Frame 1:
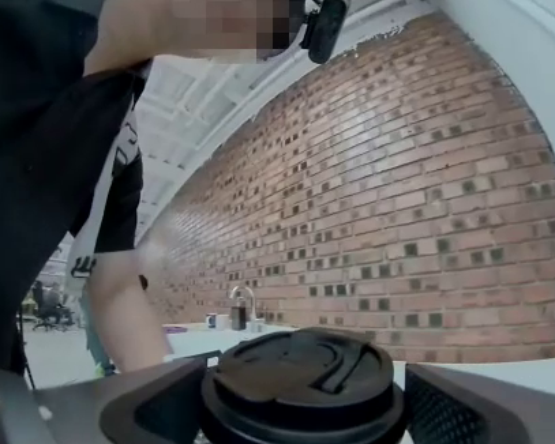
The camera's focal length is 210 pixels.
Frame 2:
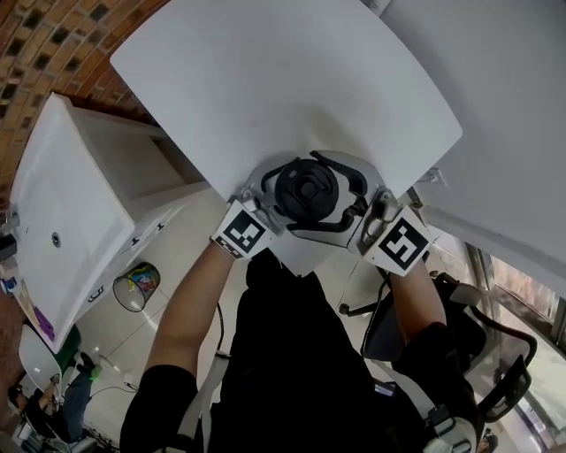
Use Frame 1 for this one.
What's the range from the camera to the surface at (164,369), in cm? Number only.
6.0

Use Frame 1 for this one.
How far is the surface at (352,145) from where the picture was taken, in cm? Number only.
91.1

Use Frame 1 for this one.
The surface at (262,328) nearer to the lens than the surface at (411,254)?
nope

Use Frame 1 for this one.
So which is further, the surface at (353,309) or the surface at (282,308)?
surface at (282,308)

